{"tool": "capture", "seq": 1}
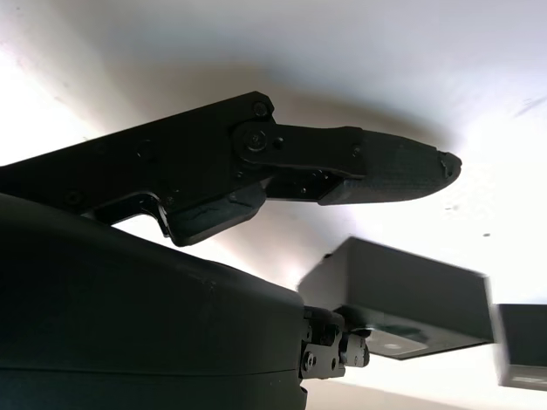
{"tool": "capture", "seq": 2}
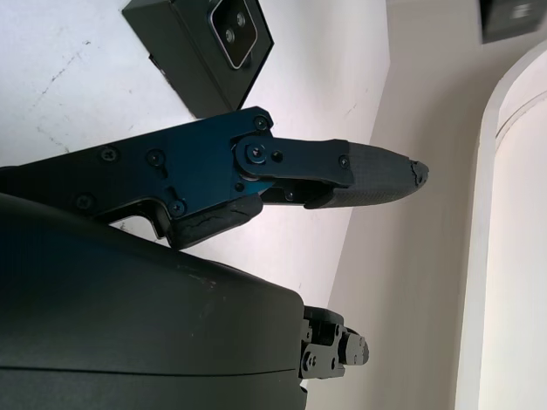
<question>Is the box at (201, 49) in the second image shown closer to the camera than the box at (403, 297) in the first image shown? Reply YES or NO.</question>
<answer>NO</answer>
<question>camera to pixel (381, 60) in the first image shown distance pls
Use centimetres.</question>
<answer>10.1 cm</answer>
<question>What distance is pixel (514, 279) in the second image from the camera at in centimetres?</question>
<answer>73.5 cm</answer>
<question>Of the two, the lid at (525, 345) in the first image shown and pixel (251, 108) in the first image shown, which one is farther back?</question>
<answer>The lid at (525, 345) in the first image shown</answer>
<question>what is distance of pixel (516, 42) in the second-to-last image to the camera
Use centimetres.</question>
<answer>9.0 cm</answer>
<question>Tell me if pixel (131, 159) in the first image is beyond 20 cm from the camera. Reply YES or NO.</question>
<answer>NO</answer>
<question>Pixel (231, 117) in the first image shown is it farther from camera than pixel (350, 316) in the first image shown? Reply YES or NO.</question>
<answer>NO</answer>
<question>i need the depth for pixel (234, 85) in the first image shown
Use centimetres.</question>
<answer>11.7 cm</answer>
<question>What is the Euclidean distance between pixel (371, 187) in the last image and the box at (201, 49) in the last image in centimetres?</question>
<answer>15.8 cm</answer>
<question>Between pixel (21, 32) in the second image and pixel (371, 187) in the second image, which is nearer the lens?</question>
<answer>Pixel (371, 187) in the second image</answer>
